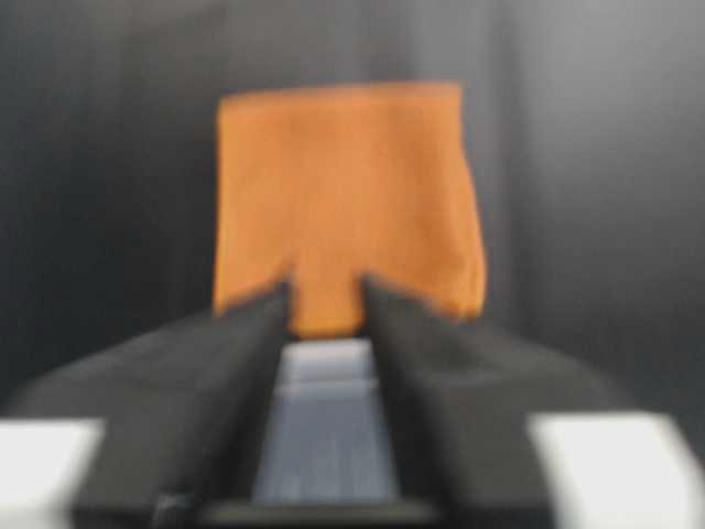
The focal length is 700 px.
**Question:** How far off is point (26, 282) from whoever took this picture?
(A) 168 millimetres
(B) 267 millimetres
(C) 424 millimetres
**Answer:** (C)

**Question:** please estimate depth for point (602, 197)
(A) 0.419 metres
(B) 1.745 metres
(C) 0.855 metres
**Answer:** (A)

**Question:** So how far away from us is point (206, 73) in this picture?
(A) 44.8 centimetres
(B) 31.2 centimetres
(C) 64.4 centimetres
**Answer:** (A)

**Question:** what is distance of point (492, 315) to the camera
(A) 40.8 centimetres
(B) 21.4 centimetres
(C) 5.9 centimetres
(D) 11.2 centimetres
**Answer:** (A)

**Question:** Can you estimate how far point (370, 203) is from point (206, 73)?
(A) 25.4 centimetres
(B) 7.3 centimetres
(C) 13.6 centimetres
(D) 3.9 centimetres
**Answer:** (C)

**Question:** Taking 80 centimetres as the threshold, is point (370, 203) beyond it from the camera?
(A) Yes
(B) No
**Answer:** (B)

